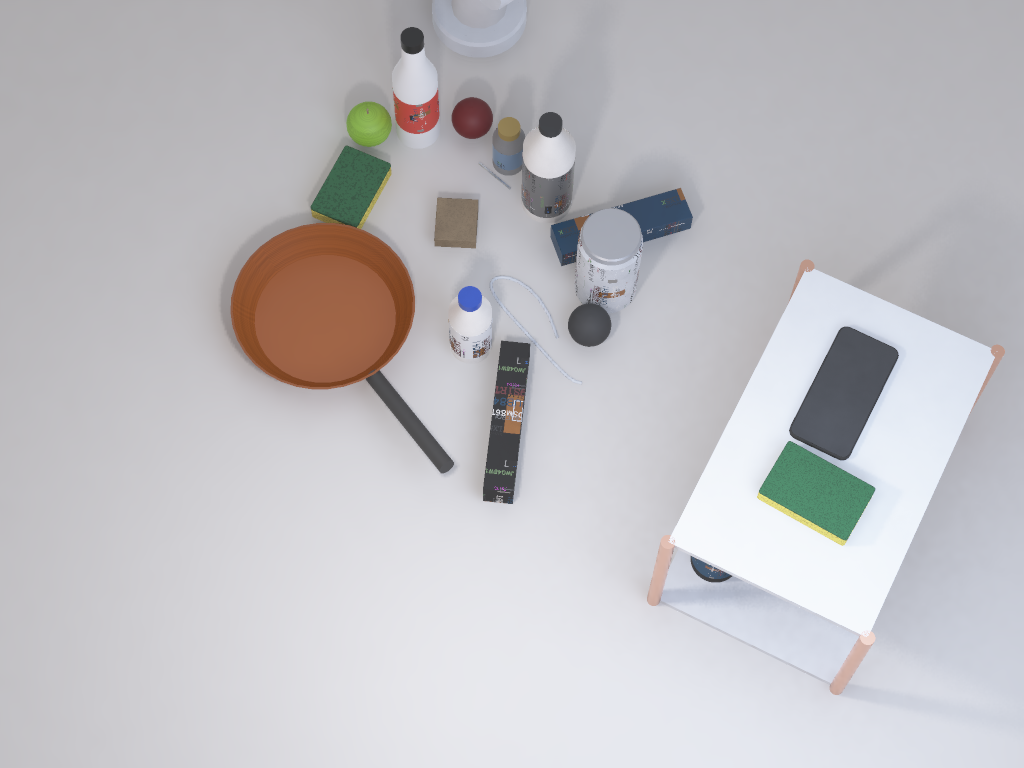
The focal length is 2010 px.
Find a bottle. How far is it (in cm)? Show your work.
Location: (470, 326)
Edge pixels: (449, 324), (491, 324)
Size in the image = 491 − 449 = 42 px
Actual size ≈ 5.3 cm
Distance = focal length × actual size / size in the image = 2010 × 5.3 / 42 = 253.6 cm
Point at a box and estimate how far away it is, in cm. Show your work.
Location: (506, 422)
Edge pixels: (497, 502), (515, 342)
Size in the image = √((515 − 497)² + (502 − 342)²) = 161 px
Actual size ≈ 21.2 cm
Distance = focal length × actual size / size in the image = 2010 × 21.2 / 161 = 264.7 cm
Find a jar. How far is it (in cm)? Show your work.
Location: (608, 259)
Edge pixels: (577, 257), (639, 263)
Size in the image = √((639 − 577)² + (263 − 257)²) = 62 px
Actual size ≈ 7.8 cm
Distance = focal length × actual size / size in the image = 2010 × 7.8 / 62 = 252.9 cm
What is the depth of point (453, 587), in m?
2.507
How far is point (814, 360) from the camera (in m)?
2.389
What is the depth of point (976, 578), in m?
2.518
